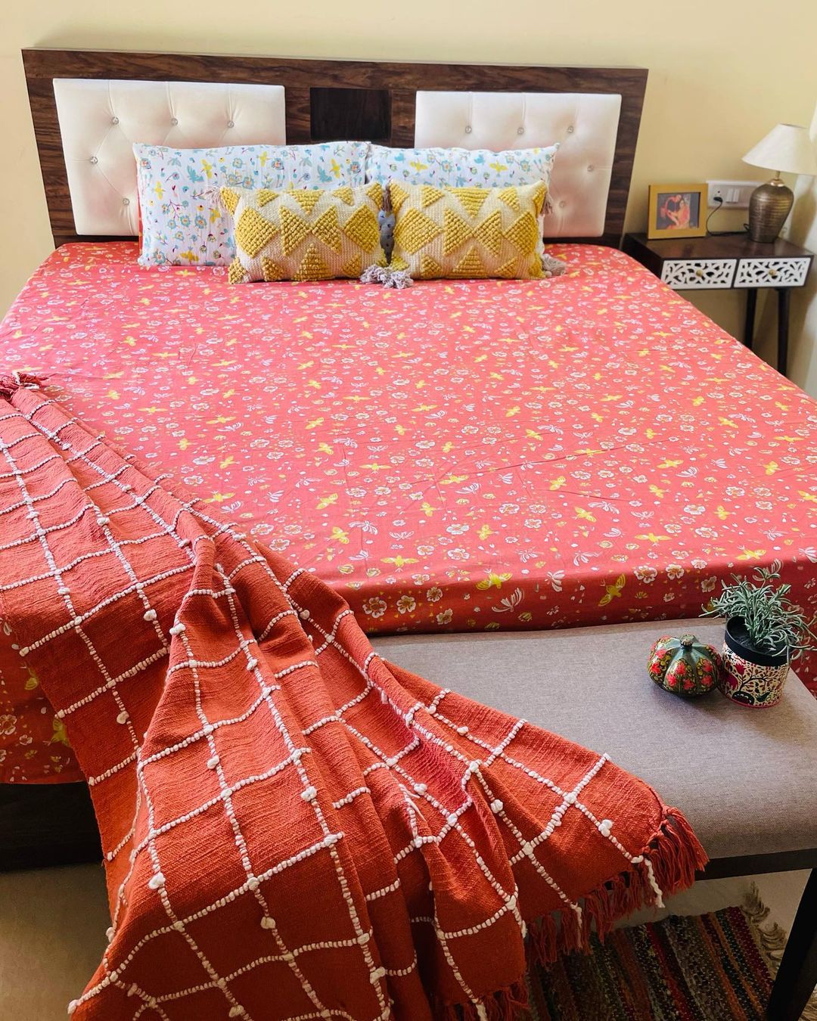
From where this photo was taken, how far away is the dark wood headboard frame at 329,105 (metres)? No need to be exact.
3.8 m
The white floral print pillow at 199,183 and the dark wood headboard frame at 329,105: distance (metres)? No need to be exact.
0.5 m
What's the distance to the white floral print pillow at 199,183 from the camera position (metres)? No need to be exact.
3.6 m
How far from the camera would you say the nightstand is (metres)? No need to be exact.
4.0 m
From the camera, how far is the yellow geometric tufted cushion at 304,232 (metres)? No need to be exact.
3.5 m
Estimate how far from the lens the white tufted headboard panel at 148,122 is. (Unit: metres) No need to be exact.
3.7 m
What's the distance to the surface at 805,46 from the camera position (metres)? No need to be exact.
3.9 m
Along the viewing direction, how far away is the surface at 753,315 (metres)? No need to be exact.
4.2 m
